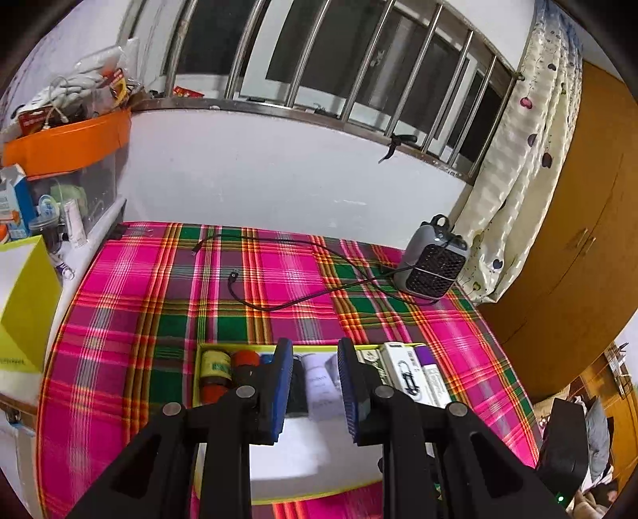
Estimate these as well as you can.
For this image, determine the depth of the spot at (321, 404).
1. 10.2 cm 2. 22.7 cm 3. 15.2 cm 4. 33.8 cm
2. 22.7 cm
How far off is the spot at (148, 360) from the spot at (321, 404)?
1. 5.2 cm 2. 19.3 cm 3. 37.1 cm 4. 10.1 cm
2. 19.3 cm
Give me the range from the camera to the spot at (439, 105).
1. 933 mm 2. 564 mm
2. 564 mm
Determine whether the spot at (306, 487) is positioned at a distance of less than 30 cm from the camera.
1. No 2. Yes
2. Yes
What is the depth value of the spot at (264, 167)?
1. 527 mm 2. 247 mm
1. 527 mm
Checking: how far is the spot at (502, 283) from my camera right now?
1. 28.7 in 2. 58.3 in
1. 28.7 in
